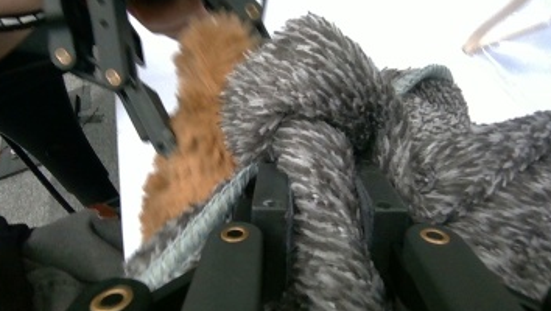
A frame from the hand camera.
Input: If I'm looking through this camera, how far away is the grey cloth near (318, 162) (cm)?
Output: Roughly 8.3 cm from the viewpoint.
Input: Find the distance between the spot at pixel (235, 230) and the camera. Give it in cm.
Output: The depth is 6.8 cm.
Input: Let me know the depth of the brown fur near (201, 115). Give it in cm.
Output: About 15.2 cm from the camera.
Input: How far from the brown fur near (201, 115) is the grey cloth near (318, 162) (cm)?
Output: It comes to 8.4 cm.
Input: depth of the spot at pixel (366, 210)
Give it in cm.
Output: Roughly 7.8 cm from the viewpoint.
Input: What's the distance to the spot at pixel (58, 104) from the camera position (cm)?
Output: Roughly 40.3 cm.
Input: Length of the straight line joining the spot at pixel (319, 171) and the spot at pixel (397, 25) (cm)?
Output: It comes to 28.3 cm.
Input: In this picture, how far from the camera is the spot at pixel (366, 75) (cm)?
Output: About 8.8 cm.
